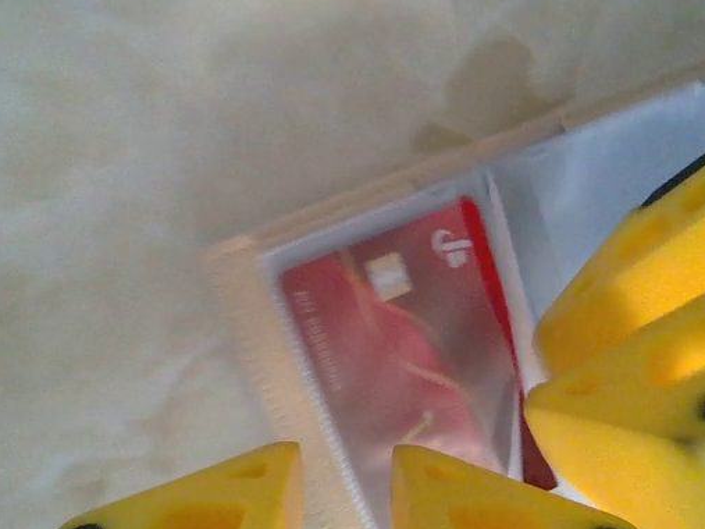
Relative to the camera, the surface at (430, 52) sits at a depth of 5.6 in.
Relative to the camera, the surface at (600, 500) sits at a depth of 3.2 in.
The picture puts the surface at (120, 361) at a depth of 5.6 in.
